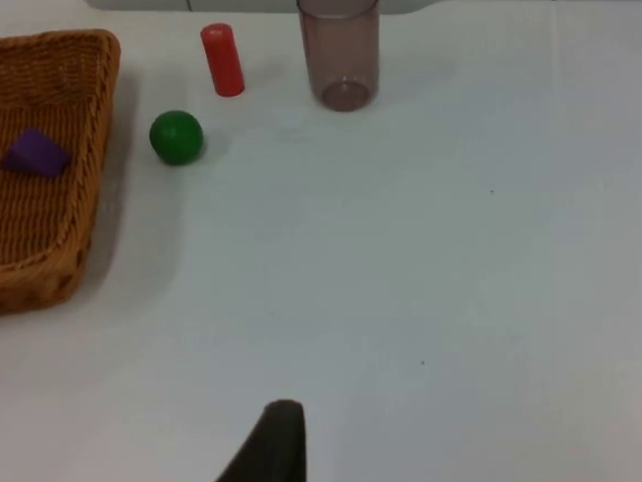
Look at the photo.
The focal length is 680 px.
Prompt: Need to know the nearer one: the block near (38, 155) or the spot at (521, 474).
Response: the spot at (521, 474)

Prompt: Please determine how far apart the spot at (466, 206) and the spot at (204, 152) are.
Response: 237 millimetres

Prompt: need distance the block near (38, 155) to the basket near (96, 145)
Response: 74 millimetres

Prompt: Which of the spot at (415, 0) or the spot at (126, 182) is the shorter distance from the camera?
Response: the spot at (126, 182)

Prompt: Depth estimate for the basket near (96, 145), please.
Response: 531 millimetres

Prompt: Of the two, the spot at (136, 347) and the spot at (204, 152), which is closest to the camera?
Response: the spot at (136, 347)

